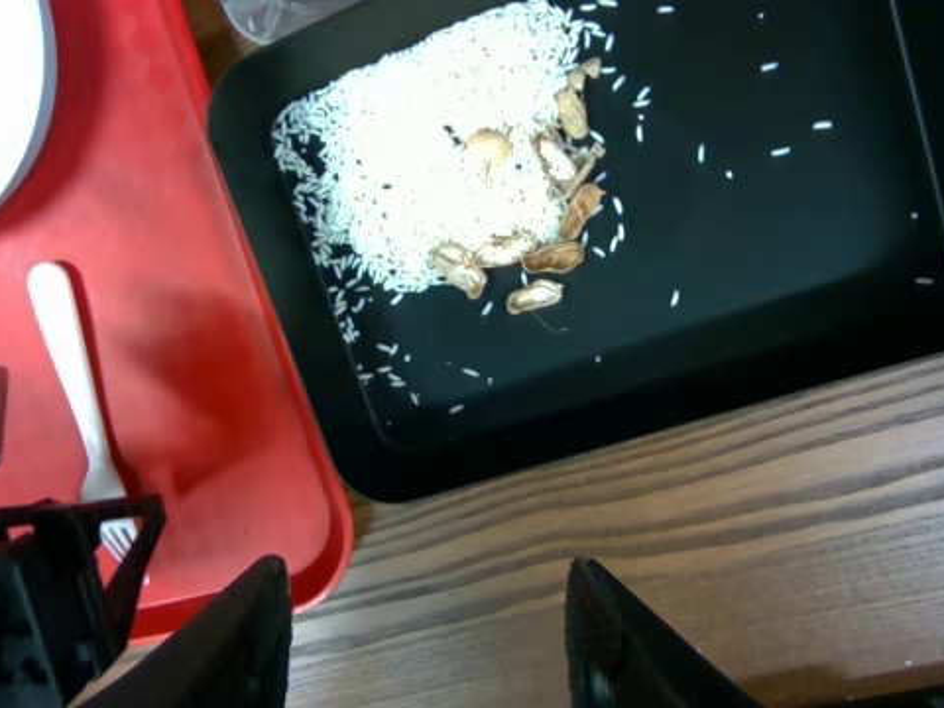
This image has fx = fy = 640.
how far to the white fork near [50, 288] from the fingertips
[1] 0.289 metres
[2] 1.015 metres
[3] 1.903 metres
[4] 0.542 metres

[1] 0.289 metres

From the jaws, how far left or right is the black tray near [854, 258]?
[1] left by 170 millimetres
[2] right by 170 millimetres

[2] right by 170 millimetres

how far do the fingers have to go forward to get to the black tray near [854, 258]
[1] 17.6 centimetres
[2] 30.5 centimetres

[1] 17.6 centimetres

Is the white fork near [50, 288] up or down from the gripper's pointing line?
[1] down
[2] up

[1] down

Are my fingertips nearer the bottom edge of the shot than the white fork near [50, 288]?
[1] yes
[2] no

[1] yes

